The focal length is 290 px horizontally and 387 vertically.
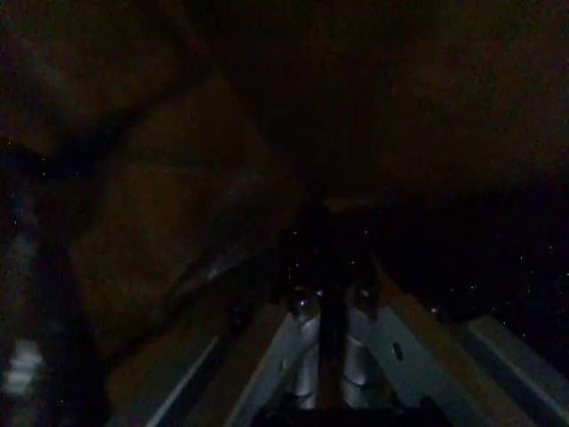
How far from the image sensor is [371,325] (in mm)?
85

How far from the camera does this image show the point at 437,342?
0.066 metres
